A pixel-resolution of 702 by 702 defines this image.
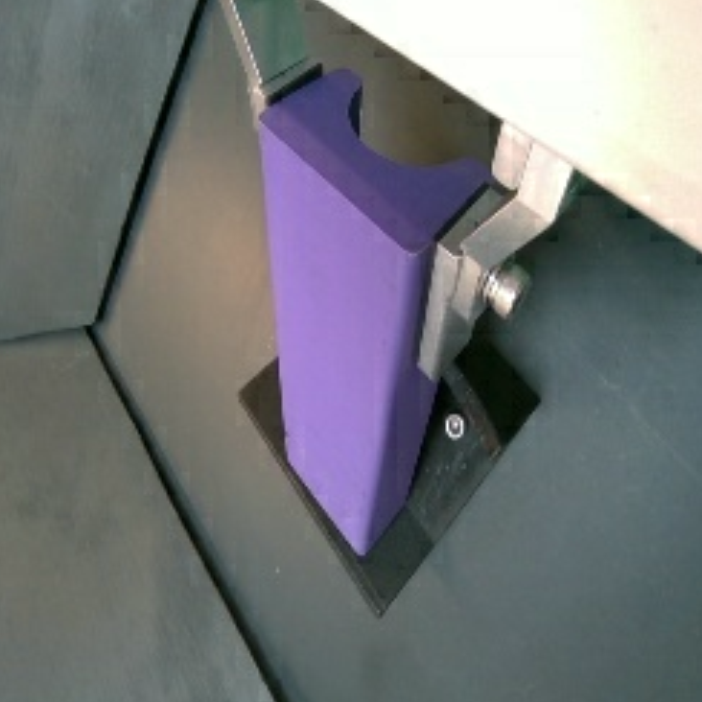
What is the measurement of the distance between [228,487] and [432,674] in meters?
0.163

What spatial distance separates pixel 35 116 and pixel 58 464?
0.648 ft

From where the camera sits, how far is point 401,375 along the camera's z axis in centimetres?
13.8

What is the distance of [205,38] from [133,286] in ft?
0.509

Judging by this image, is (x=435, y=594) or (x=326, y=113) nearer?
(x=326, y=113)

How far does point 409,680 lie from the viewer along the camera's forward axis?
0.252 m

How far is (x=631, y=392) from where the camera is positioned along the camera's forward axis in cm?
19.0

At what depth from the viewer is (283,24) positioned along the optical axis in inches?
5.05

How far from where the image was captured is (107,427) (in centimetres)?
36.1

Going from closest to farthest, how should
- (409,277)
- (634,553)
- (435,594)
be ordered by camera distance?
(409,277) < (634,553) < (435,594)

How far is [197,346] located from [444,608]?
0.213 m

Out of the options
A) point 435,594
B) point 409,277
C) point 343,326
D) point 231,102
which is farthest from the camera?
point 231,102

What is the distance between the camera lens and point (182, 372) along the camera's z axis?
1.107 feet

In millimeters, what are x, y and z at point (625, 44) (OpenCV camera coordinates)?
(38, -32, 62)

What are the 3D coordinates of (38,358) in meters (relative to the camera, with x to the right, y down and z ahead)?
(-0.272, 0.005, 0.383)

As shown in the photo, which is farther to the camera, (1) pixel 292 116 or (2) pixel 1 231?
(2) pixel 1 231

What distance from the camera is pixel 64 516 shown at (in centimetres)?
33.4

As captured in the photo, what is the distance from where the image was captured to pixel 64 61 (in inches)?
12.00

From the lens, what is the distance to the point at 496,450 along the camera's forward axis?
148mm

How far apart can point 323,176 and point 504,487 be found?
156 mm

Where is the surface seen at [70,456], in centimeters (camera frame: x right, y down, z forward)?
(-22.5, 6.3, 35.2)

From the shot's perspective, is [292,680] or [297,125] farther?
[292,680]

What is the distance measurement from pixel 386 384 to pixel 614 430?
0.117m
